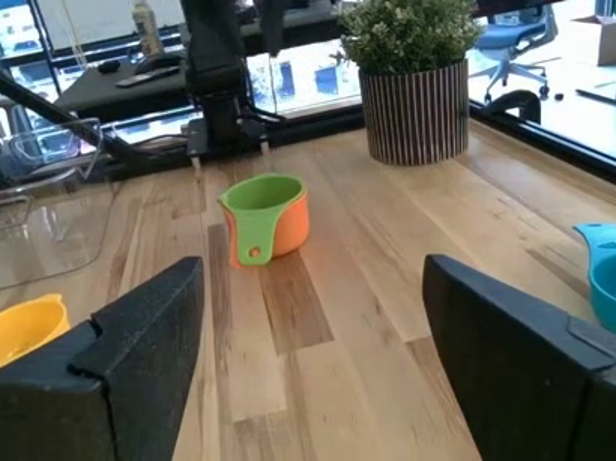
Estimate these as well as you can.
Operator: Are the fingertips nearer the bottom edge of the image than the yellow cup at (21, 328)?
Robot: No.
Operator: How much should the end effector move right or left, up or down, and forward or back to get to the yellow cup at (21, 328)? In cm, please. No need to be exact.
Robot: 21 centimetres left, 18 centimetres down and 22 centimetres forward.
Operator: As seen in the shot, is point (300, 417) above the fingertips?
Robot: No.
